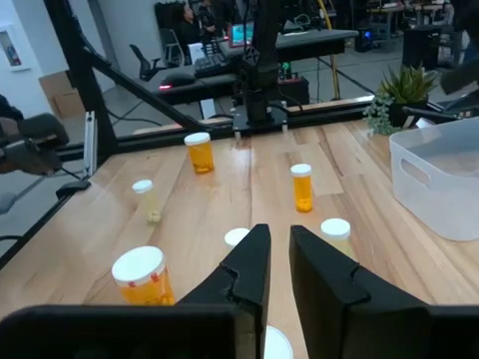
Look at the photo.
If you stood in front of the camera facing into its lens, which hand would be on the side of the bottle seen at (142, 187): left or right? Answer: right
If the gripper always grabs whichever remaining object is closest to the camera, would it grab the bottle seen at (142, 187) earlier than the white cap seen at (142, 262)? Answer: no
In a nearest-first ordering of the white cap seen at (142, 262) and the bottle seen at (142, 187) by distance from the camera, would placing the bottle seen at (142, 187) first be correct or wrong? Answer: wrong
